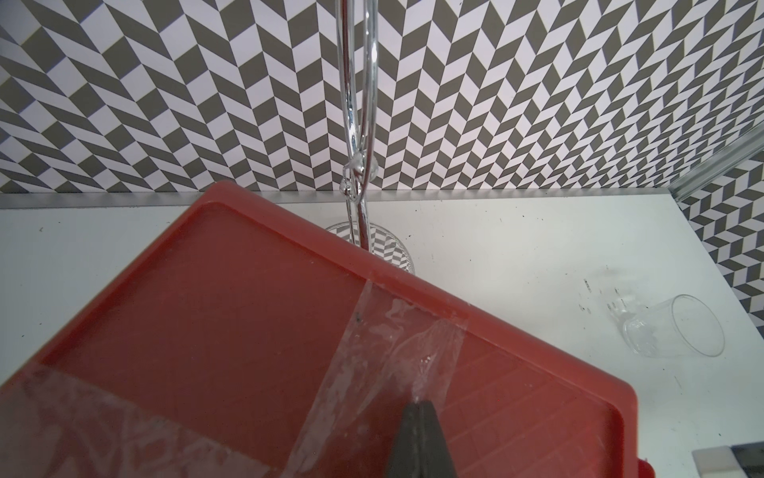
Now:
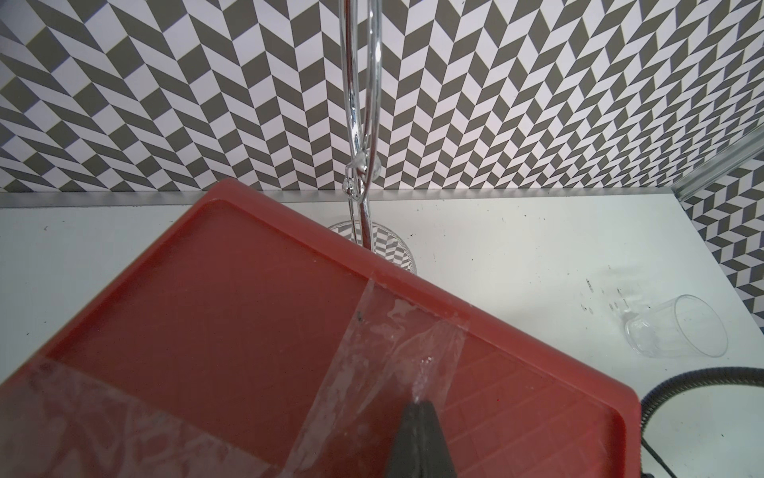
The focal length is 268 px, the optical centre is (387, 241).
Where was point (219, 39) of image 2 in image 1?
[217, 39]
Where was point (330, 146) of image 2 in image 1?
[328, 147]
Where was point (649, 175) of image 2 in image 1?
[647, 175]
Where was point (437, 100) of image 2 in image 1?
[435, 101]
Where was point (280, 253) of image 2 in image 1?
[277, 255]
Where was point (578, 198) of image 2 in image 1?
[576, 199]
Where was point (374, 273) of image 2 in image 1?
[372, 273]
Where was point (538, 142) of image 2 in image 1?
[536, 143]
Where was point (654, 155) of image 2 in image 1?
[651, 156]
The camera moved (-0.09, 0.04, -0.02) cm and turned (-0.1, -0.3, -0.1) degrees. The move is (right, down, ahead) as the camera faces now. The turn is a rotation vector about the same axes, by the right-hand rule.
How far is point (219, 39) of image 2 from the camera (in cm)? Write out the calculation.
Same point in image 1: (217, 39)
Lens distortion: small, but non-square pixels can throw off triangulation
Estimated depth: about 25.6 cm
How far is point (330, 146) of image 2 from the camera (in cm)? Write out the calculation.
Same point in image 1: (328, 147)
Lens distortion: small
Corrected for the turn = (328, 147) rotated by (0.1, 0.3, 0.1) degrees = (330, 146)
Parallax in x = 330 - 330 = 0 px, too small to triangulate
Estimated depth: about 38.1 cm
